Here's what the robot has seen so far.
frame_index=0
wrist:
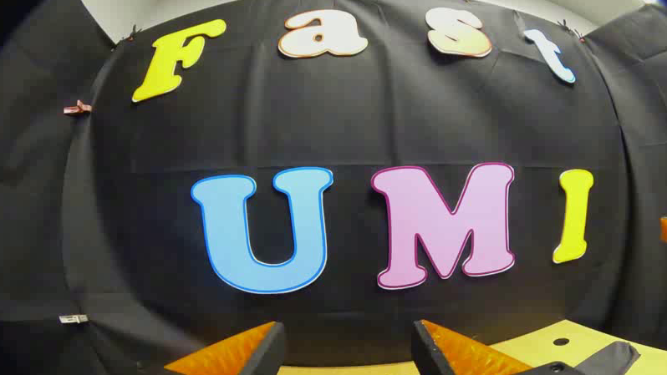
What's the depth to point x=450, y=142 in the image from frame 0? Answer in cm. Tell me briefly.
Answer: 58.2 cm.
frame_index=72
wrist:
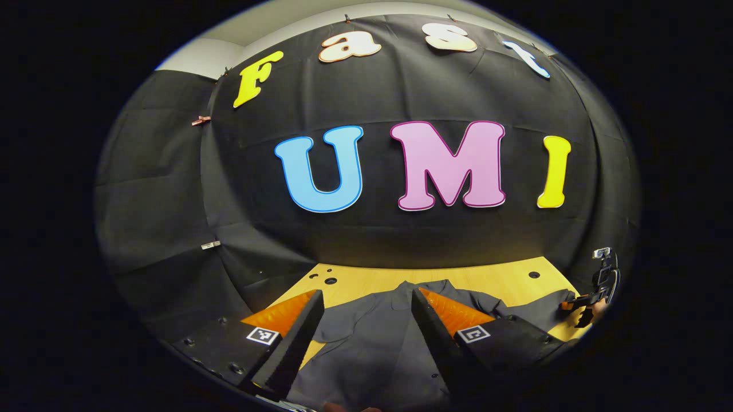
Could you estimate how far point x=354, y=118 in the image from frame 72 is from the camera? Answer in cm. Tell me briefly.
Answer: The camera is 51.2 cm from point x=354, y=118 in the image from frame 72.
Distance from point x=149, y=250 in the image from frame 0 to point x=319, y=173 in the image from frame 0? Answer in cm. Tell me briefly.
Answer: Straight line: 52.0 cm.
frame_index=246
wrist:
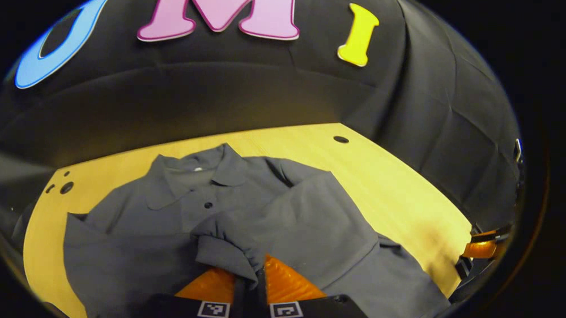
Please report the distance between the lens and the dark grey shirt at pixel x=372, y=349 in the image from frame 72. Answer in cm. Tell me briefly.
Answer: That's 33.7 cm.
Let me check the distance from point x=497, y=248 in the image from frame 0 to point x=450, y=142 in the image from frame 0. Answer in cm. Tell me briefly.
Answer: Just about 31.6 cm.
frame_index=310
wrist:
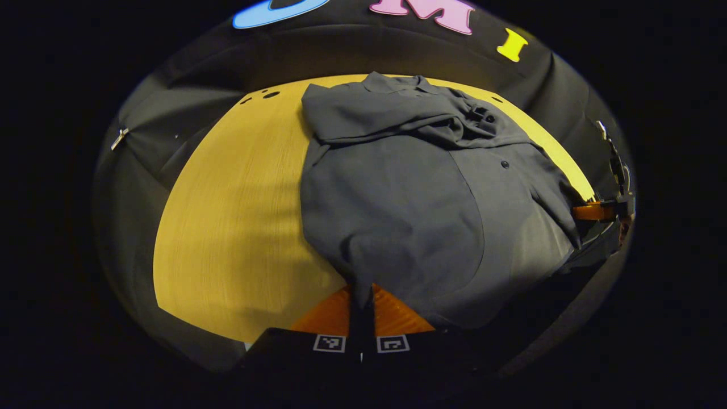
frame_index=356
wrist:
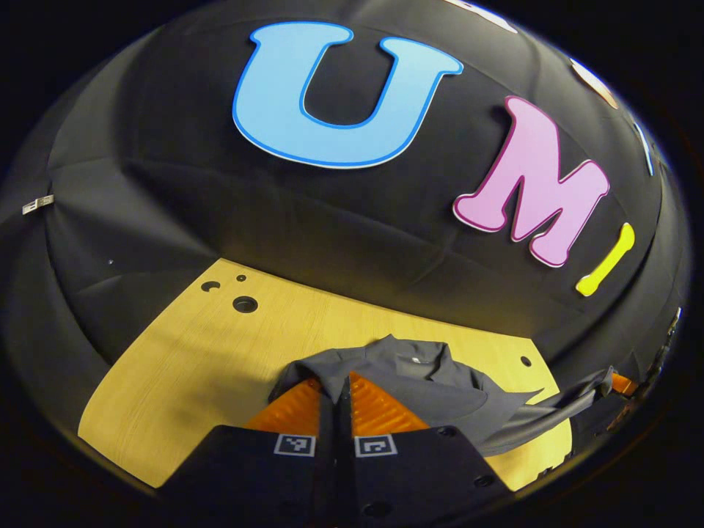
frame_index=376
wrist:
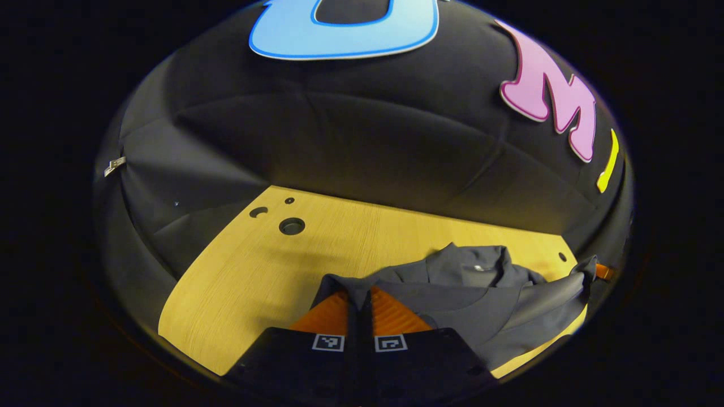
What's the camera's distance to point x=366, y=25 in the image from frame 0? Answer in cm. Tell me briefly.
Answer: Roughly 63.6 cm from the viewpoint.
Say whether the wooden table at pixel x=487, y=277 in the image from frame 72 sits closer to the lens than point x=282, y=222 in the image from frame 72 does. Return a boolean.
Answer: True
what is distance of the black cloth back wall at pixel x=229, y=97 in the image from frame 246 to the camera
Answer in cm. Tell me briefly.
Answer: I'd estimate 41.0 cm.
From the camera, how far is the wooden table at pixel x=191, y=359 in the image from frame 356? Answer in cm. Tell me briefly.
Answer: Roughly 28.6 cm.
